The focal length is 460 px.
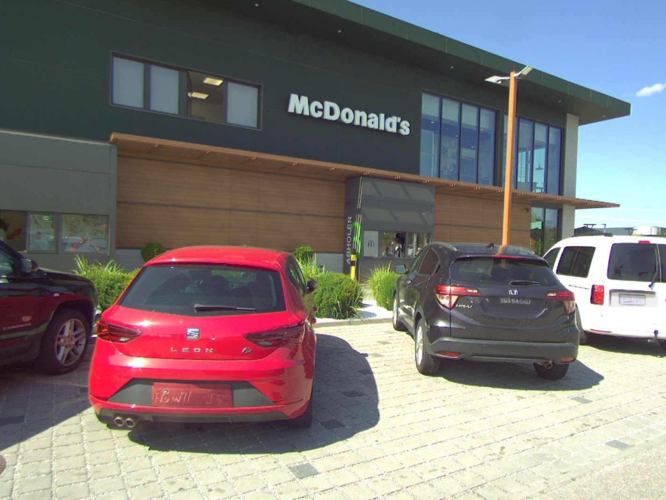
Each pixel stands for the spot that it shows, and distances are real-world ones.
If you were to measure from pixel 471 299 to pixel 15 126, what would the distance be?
12953 mm

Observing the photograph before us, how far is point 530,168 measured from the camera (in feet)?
77.9

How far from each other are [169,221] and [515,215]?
55.2 ft

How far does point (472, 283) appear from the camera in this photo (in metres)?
5.00

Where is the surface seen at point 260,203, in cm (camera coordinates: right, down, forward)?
(-251, -157, 1598)

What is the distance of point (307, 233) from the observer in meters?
17.0

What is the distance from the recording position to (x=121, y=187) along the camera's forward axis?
13.7 m

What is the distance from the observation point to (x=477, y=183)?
63.7 ft

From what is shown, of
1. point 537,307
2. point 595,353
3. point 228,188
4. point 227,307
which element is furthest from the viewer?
point 228,188

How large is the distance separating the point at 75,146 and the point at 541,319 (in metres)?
12.0

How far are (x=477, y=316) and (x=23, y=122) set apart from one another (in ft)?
42.5

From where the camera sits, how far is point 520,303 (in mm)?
5082

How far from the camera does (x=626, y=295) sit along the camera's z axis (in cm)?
694

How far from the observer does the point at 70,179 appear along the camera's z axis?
12023 millimetres

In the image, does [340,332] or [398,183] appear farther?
[398,183]

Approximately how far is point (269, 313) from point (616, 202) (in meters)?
27.2

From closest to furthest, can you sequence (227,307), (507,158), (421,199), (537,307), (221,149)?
(227,307)
(537,307)
(507,158)
(221,149)
(421,199)

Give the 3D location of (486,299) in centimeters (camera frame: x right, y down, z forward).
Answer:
(171, 53, 507)

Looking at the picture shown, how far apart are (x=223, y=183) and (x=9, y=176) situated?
585 cm

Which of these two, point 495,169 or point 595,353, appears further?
point 495,169

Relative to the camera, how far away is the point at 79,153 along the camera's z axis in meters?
12.1

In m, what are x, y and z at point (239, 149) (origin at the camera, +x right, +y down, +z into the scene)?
(-2.81, -2.90, 13.86)

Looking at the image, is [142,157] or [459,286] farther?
[142,157]
